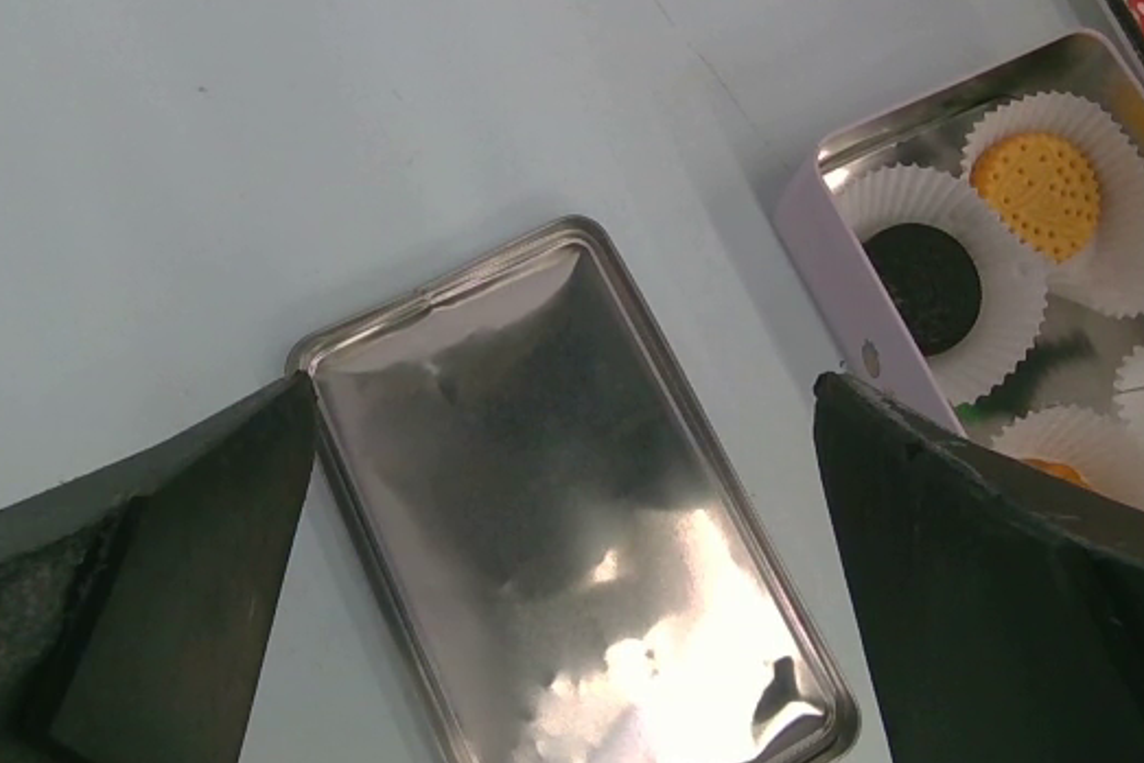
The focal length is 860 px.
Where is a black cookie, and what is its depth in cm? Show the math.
Location: (930, 280)
Endpoints: (901, 223), (964, 337)
Span in the image = √((964 - 901)² + (337 - 223)²) = 130 px
True span ≈ 4.5 cm
Distance = focal length × true span / span in the image = 860 × 4.5 / 130 = 29.8 cm
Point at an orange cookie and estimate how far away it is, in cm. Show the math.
Location: (1040, 191)
Endpoints: (997, 140), (1093, 236)
Span in the image = √((1093 - 997)² + (236 - 140)²) = 136 px
True span ≈ 4.9 cm
Distance = focal length × true span / span in the image = 860 × 4.9 / 136 = 31.0 cm
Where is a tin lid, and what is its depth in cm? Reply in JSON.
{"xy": [587, 532], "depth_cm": 27.8}
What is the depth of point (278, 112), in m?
0.31
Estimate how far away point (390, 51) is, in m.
0.32
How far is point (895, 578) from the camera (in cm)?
11.3
